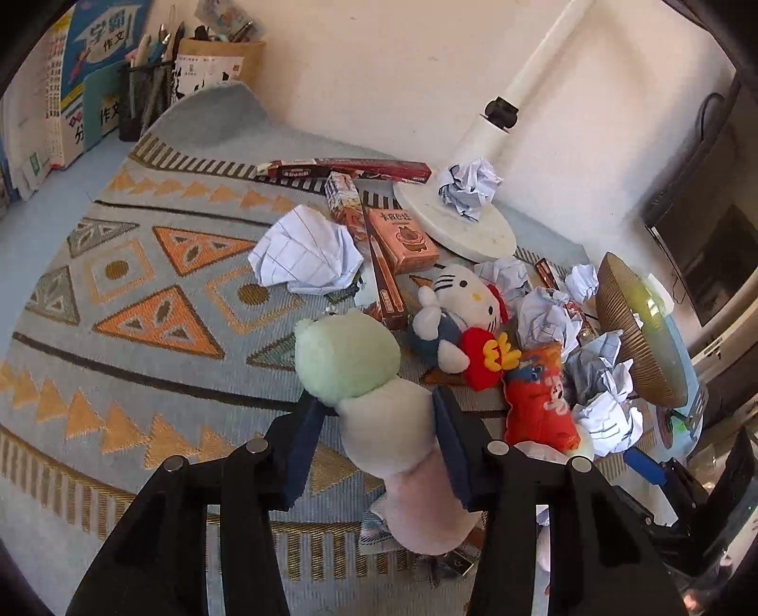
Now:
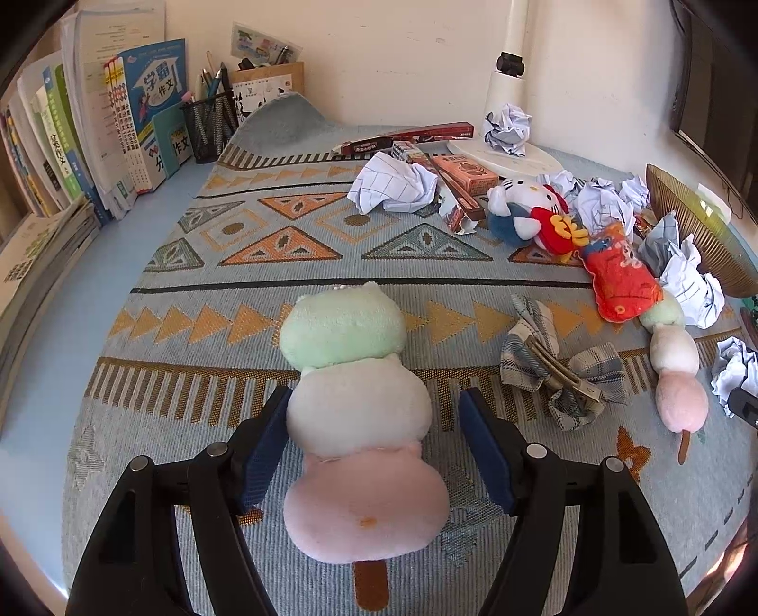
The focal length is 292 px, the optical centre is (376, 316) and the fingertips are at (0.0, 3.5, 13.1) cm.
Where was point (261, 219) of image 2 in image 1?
[148, 263]
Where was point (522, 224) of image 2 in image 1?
[448, 356]
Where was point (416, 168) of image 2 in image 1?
[341, 235]
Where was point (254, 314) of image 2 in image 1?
[125, 420]
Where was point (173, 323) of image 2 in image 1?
[49, 402]
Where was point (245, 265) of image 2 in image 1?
[118, 340]
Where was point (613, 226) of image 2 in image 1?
[551, 351]
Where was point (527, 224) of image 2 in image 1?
[454, 358]
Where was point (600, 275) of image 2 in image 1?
[518, 411]
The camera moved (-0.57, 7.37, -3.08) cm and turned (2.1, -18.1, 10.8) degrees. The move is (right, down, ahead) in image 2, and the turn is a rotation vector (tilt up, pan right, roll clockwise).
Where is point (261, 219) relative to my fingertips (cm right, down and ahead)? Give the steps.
In image 1: (148, 263)
Lens distortion: too large to triangulate
Depth ≈ 21.2 cm
Right of the camera ≈ -9.2 cm
Down from the camera ≈ -7.8 cm
Offset = (right, down, depth) − fingertips = (-9.2, -7.8, 21.2) − (0.0, 3.5, 13.1) = (-9.2, -11.3, 8.1) cm
Is that point where the fingertips would close? no
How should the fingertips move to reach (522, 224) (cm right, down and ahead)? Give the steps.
In image 1: (448, 356)
Lens distortion: too large to triangulate
Depth ≈ 16.4 cm
Right of the camera ≈ 9.4 cm
Down from the camera ≈ -5.9 cm
Offset = (right, down, depth) − fingertips = (9.4, -5.9, 16.4) − (0.0, 3.5, 13.1) = (9.4, -9.4, 3.3) cm
Is that point where the fingertips would close? no
